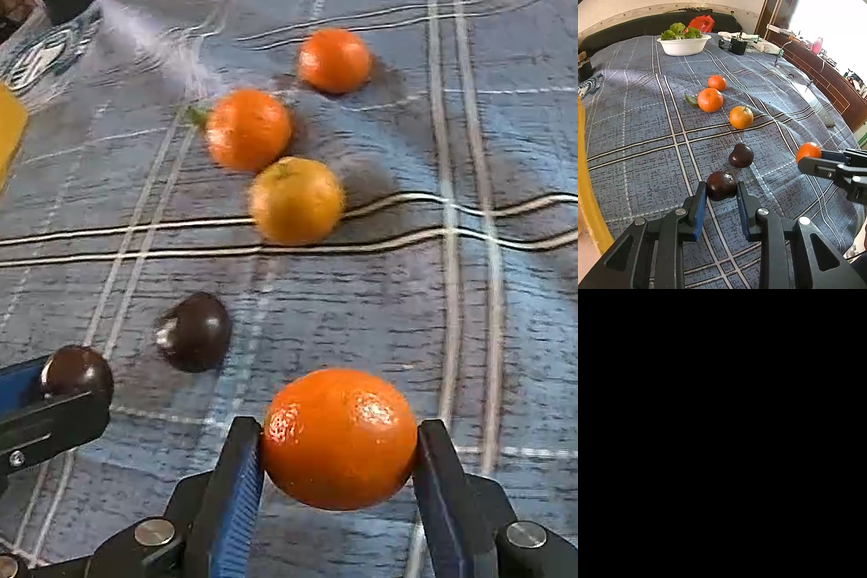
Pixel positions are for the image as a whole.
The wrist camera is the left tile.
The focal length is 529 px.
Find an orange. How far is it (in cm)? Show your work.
Position in the image: (340, 437)
Opposite edges: (261, 440), (417, 440)
Span in pixels = 417 - 261 = 156 px
True span ≈ 3.4 cm
Distance from the camera = focal length × true span / span in pixels = 529 × 3.4 / 156 = 11.5 cm
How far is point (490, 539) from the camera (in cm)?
7.8
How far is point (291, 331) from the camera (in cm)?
18.7
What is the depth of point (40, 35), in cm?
45.3
